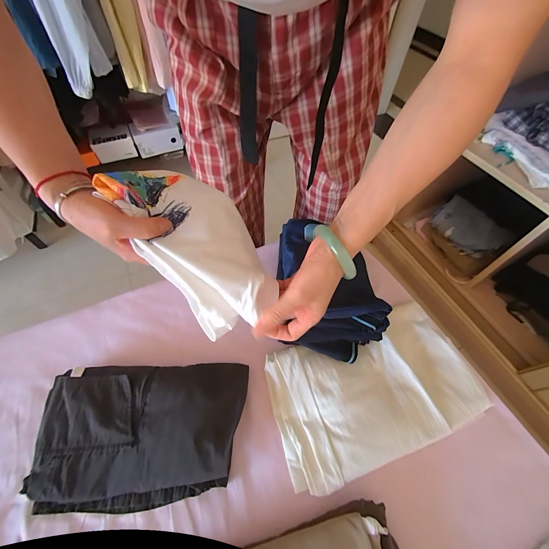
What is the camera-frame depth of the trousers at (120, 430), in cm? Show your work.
Edges: (35, 442), (233, 439)
Physical size parallel to the image plane: about 26.9 cm
Apparent size = sqrt((233 - 35)^2 + (442 - 439)^2) = 198 px
Focal length: about 260 px
Depth = focal length * physical size / apparent size = 260 * 26.9 / 198 = 35.3 cm
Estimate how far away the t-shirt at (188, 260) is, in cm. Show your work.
Edges: (125, 171), (254, 323)
Physical size parallel to the image plane: about 24.5 cm
Apparent size = sqrt((254 - 125)^2 + (323 - 171)^2) = 199 px
Depth = focal length * physical size / apparent size = 260 * 24.5 / 199 = 32.0 cm
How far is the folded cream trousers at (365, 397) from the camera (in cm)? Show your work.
Edges: (286, 461), (472, 368)
Physical size parallel to the image plane: about 32.7 cm
Apparent size = sqrt((472 - 286)^2 + (461 - 368)^2) = 208 px
Depth = focal length * physical size / apparent size = 260 * 32.7 / 208 = 40.9 cm
